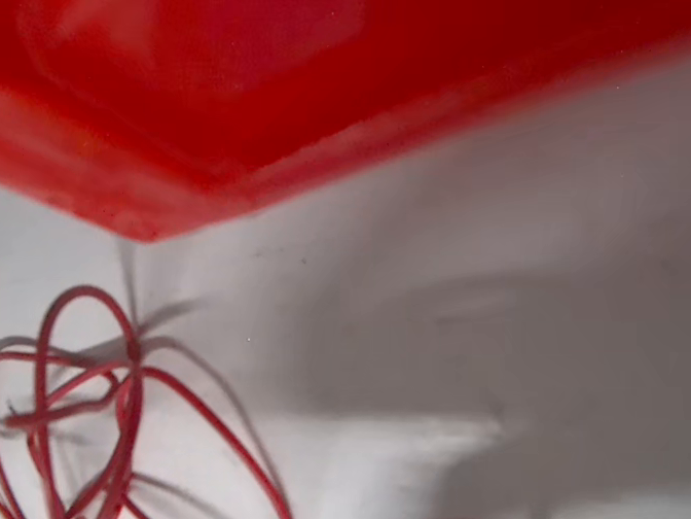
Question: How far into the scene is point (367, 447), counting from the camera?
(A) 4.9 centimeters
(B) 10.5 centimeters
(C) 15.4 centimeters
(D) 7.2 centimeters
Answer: B

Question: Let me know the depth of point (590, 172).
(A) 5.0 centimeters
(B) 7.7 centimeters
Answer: B

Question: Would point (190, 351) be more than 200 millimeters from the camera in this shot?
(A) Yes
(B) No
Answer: B

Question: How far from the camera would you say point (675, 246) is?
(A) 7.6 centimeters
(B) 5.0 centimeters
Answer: A

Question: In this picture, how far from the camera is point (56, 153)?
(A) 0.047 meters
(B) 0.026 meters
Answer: A

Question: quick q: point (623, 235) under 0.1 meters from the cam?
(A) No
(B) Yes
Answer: B

